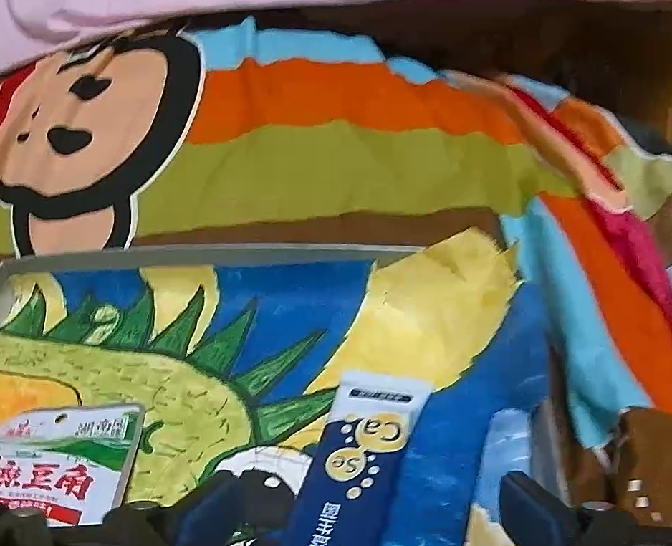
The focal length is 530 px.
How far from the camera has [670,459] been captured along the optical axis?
0.578 feet

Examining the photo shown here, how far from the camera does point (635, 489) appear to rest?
0.17 metres

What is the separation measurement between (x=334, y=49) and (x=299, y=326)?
11.13 inches

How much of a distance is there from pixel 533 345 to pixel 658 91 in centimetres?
45.1

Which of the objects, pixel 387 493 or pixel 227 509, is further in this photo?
pixel 387 493

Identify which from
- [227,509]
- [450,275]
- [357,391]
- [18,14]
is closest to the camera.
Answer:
[227,509]

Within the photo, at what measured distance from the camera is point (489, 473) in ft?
0.62

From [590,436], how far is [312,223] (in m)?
0.23

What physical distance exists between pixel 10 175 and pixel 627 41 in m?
0.67

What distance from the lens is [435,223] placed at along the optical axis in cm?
35.2

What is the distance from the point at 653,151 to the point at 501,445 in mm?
305

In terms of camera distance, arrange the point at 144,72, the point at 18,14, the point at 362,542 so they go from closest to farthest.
the point at 362,542
the point at 144,72
the point at 18,14

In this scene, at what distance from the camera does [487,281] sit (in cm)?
27.6

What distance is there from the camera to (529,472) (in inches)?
7.29

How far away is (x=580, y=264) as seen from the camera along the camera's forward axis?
0.947 feet

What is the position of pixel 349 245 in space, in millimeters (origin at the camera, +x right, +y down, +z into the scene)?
(8, -16, 311)

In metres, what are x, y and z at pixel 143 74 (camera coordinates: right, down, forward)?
(-0.182, -0.193, 0.462)

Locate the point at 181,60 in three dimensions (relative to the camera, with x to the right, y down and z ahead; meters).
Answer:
(-0.146, -0.204, 0.465)

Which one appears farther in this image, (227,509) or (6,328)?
(6,328)

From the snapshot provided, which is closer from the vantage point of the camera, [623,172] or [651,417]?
[651,417]

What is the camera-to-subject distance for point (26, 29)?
21.23 inches

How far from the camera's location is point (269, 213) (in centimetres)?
37.3

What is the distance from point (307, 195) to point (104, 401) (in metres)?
0.19
